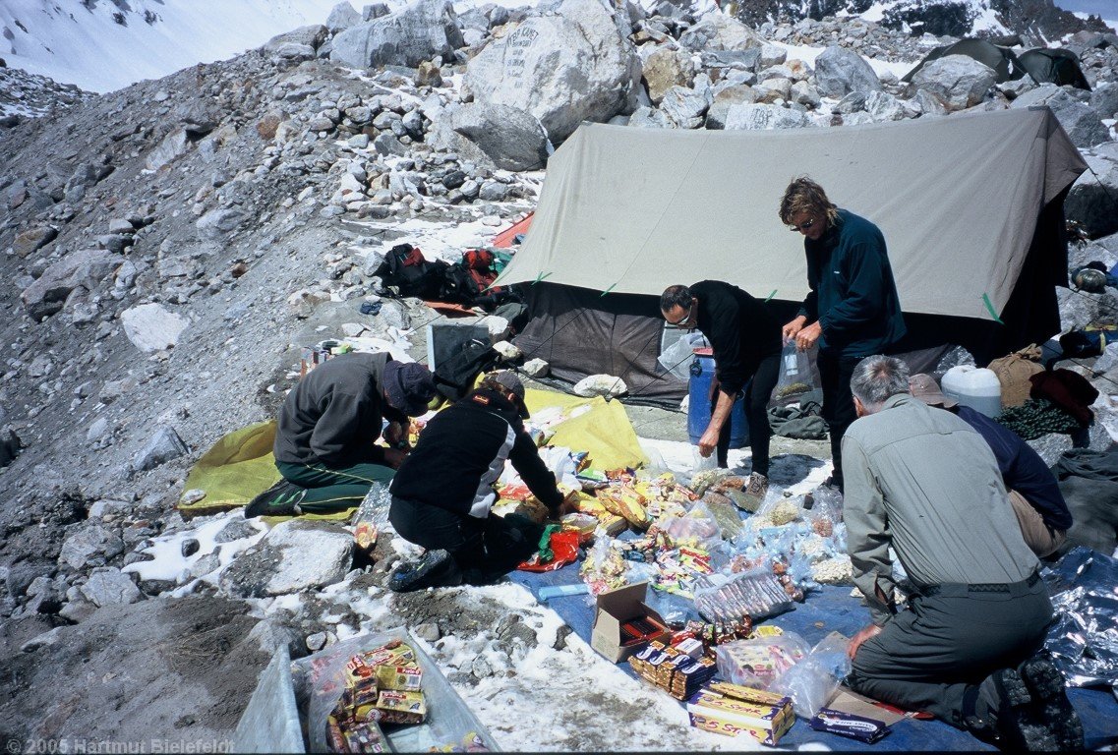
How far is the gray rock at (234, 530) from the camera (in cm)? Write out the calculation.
Opposite edges: (214, 539), (260, 529)
Physical size ≈ 32.2 cm
Size in the image = √((260 - 214)² + (539 - 529)²) = 47 px
Focal length ≈ 730 px
Distance = focal length × physical size / size in the image = 730 × 32.2 / 47 = 500.1 cm
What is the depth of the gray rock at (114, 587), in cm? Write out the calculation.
Opposite edges: (80, 590), (135, 583)
Physical size ≈ 33.9 cm
Size in the image = √((135 - 80)² + (590 - 583)²) = 55 px
Distance = focal length × physical size / size in the image = 730 × 33.9 / 55 = 449.9 cm
